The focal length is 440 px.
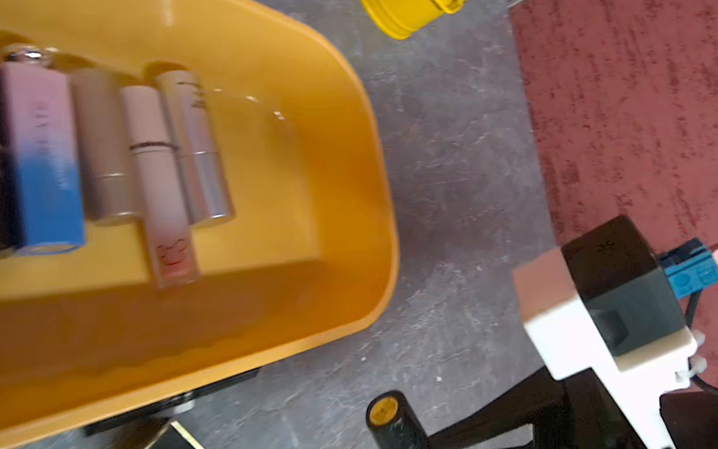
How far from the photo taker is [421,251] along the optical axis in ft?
1.341

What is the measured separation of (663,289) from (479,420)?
11.0 centimetres

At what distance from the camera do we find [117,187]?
220 millimetres

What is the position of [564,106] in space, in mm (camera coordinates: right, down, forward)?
(370, -199, 729)

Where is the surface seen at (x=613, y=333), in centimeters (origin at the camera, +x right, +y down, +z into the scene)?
(7.9, 3.2, 12.3)

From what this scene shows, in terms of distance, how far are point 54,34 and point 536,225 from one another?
575mm

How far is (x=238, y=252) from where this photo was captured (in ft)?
0.903

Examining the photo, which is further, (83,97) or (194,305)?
(194,305)

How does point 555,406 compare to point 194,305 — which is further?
point 194,305

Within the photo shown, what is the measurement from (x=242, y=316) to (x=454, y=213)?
26.7cm

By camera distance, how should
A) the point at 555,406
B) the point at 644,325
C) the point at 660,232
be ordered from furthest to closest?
the point at 660,232
the point at 555,406
the point at 644,325

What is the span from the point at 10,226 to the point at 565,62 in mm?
779

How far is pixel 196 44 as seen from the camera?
0.828 feet

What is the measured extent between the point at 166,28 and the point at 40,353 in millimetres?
146

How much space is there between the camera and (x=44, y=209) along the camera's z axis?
7.77 inches

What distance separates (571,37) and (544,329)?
75.5 centimetres

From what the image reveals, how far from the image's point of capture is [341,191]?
0.989 feet

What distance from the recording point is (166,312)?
24.0 centimetres

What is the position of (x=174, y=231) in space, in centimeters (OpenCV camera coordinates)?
(-8.6, 0.4, 23.5)

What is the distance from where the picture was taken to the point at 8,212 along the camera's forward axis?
193mm

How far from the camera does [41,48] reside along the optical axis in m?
0.230

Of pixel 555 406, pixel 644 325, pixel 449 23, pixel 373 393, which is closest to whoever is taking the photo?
pixel 644 325
